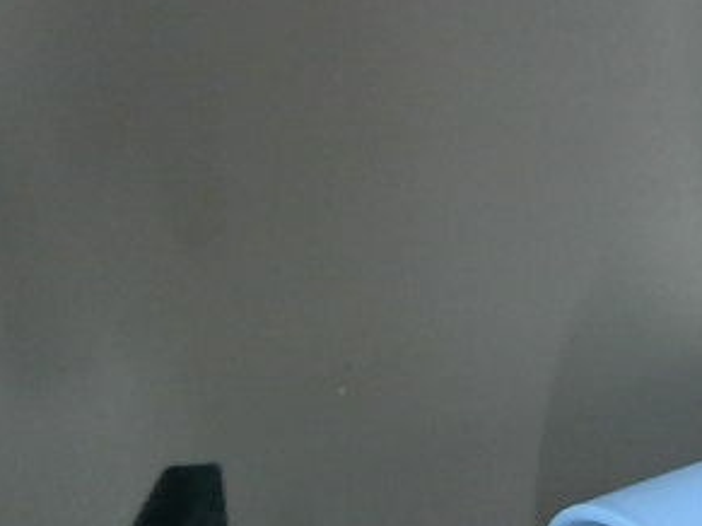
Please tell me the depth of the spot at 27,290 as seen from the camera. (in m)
about 0.188 m

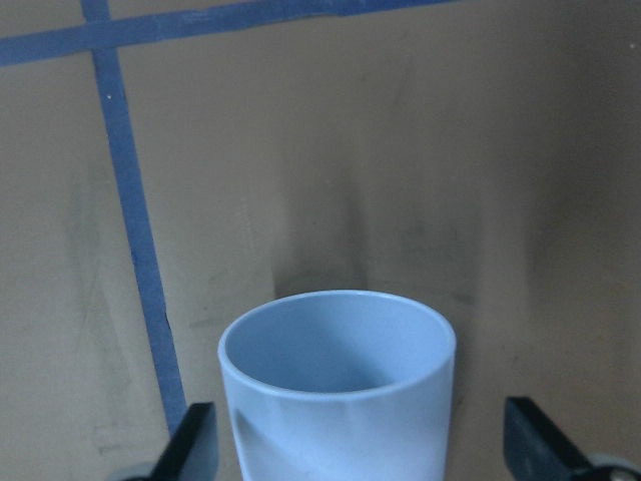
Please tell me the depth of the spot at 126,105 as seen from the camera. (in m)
about 0.183 m

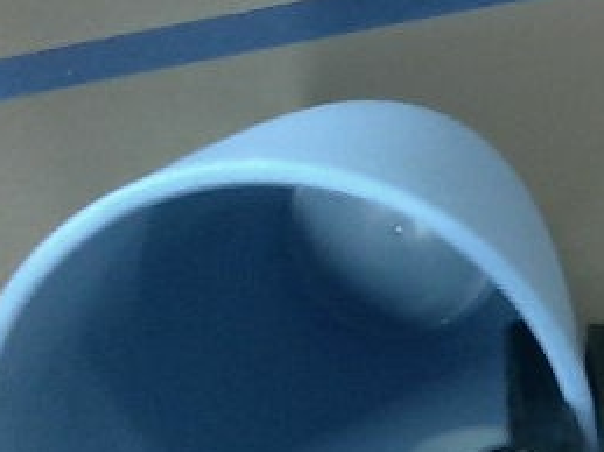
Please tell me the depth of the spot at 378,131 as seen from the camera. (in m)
about 0.193 m

